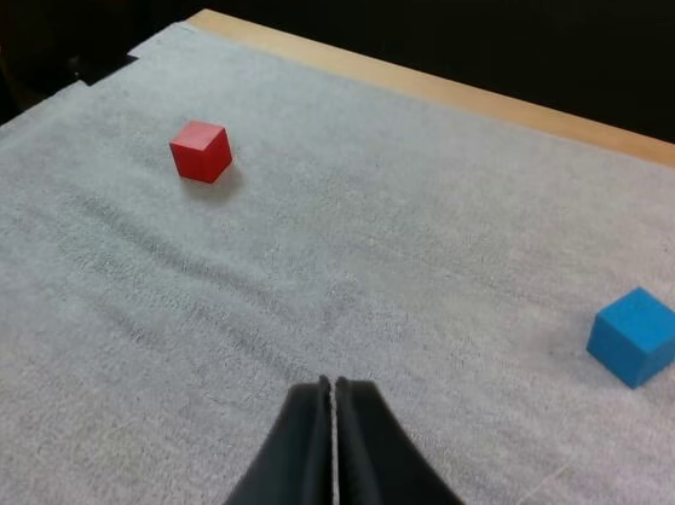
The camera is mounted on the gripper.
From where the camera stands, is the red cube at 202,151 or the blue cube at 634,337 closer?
blue cube
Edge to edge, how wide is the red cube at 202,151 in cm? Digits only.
6.0
